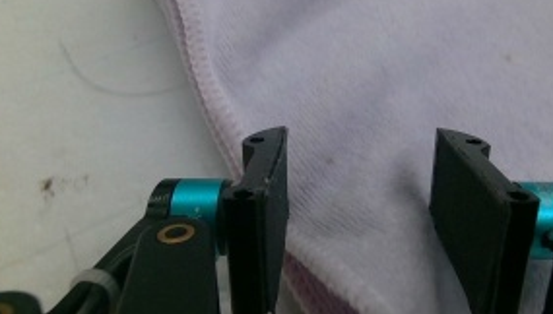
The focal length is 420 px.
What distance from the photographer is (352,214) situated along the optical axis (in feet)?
0.317

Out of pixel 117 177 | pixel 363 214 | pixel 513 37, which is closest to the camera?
pixel 363 214

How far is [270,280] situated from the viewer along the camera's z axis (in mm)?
76

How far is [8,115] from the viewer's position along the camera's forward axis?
0.444 ft

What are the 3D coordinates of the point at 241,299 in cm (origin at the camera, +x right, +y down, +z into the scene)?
(-0.6, 2.5, 7.6)

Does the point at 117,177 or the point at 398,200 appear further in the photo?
the point at 117,177

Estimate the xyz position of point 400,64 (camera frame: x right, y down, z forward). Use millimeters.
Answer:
(40, -29, 130)

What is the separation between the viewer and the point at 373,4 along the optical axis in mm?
146

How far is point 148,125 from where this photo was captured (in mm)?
133

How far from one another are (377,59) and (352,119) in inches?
1.10

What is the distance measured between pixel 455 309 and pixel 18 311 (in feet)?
0.253

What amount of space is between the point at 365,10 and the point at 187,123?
0.238 ft

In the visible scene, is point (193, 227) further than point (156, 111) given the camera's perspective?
No

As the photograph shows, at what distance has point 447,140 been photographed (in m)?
0.088

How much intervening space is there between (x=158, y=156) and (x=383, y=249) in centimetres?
7.1

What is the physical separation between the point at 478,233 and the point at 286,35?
86 millimetres

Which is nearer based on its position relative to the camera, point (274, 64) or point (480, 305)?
point (480, 305)

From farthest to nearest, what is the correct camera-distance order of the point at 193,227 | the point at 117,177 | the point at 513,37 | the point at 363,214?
the point at 513,37 → the point at 117,177 → the point at 363,214 → the point at 193,227

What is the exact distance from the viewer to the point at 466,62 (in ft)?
0.443

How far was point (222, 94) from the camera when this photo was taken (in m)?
0.108

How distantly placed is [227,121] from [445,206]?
0.053 meters

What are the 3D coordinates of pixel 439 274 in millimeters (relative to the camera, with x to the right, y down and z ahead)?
(36, 26, 90)

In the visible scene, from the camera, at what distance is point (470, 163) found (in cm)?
7.9
